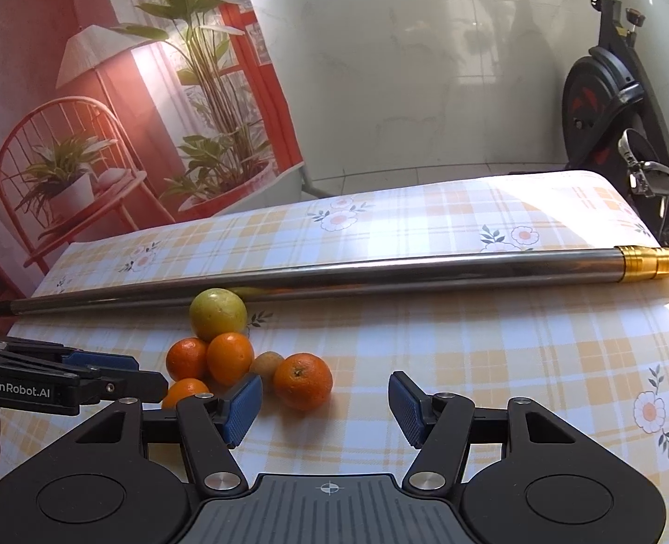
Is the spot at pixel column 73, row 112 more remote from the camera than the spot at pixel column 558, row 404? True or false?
True.
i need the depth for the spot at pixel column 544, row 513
Roughly 1.6 inches.
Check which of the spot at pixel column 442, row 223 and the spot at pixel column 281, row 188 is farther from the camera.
The spot at pixel column 281, row 188.
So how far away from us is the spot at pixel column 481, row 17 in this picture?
Roughly 34.0 inches.
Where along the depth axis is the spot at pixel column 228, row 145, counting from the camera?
Roughly 38.2 inches.
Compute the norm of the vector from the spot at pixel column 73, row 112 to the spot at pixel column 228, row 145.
Roughly 18.9 inches.
